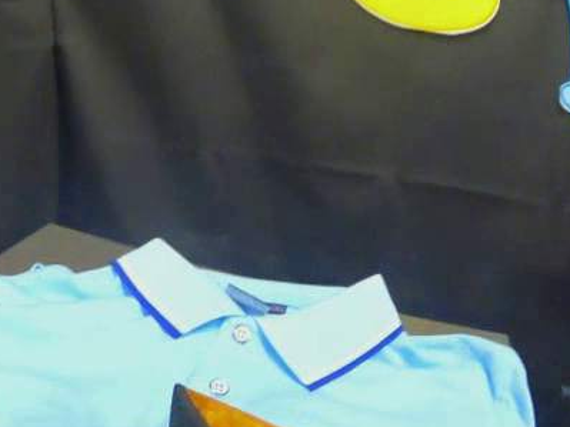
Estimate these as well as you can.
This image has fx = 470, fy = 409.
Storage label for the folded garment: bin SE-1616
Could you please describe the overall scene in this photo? A light-blue polo shirt with a pale collar lies spread out on a brownish surface, with dark fabric hanging behind it. Part of a bright yellow shape shows at the top, and a dark and orange tip pokes in at the bottom edge.
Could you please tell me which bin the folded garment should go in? Bin SE-1616
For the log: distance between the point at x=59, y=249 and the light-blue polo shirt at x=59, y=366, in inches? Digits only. 6.3
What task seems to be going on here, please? Possibly handling or folding a shirt
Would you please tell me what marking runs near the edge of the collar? A darker blue stripe
